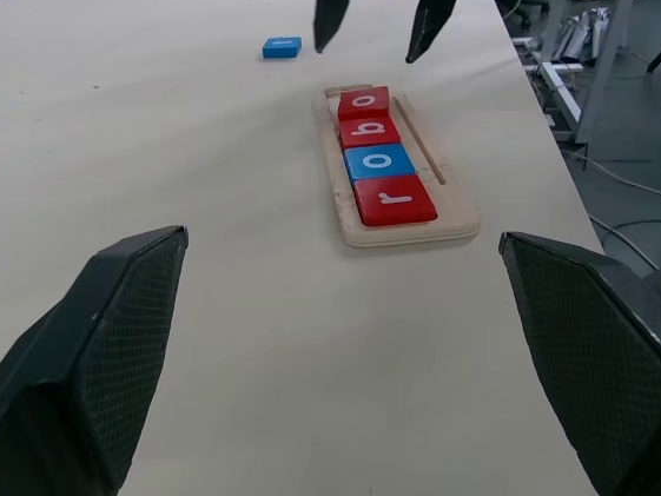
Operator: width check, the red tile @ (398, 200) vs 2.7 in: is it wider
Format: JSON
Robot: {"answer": false}
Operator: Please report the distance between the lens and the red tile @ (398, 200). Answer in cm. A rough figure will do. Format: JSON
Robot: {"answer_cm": 23}
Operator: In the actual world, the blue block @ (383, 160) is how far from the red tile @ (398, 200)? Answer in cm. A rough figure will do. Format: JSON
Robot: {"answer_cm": 4}
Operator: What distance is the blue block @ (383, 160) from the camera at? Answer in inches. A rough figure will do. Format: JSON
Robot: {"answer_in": 10}
